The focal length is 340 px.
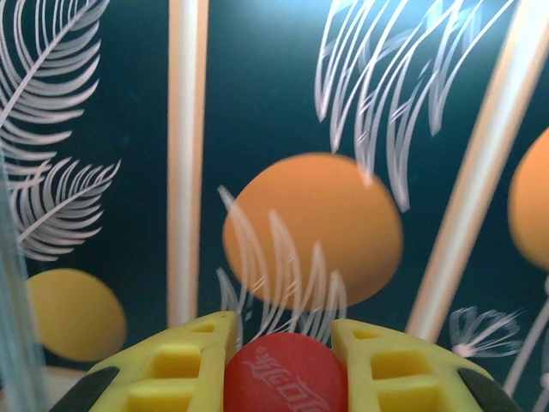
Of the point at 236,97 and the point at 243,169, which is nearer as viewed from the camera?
the point at 236,97

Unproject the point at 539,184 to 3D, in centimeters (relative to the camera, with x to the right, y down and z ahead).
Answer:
(31.1, -2.7, 39.2)

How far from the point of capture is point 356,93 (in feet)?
1.220

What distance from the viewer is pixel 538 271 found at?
43.4cm

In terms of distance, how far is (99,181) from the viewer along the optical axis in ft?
1.432

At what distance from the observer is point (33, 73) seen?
0.392 m

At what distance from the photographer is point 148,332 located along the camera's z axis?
52.6 cm

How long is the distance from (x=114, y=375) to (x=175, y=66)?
0.375 meters

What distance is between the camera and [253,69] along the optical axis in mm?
371

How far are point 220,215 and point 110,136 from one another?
165mm

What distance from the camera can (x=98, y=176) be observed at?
1.424 ft

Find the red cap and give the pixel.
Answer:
(286, 382)

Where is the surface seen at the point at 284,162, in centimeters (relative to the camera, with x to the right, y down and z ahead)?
(1.4, -5.4, 40.8)

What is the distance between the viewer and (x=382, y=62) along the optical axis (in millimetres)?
358

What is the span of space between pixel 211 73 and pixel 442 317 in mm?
440

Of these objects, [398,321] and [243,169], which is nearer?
[243,169]

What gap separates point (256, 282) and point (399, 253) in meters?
0.195
